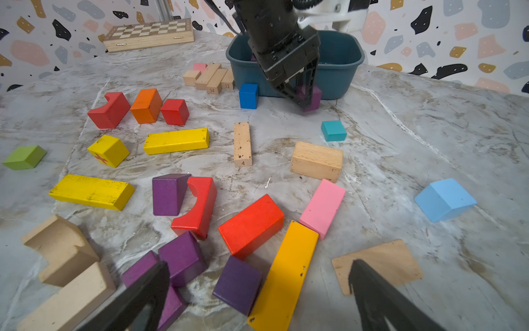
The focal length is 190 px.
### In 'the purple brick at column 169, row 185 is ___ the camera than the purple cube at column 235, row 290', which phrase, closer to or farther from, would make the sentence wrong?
Closer to.

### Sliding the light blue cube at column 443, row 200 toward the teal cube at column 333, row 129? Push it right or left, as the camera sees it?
Left.

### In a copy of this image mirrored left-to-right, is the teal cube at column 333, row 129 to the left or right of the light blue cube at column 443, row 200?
Right.

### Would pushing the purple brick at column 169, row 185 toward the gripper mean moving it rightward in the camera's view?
Yes.

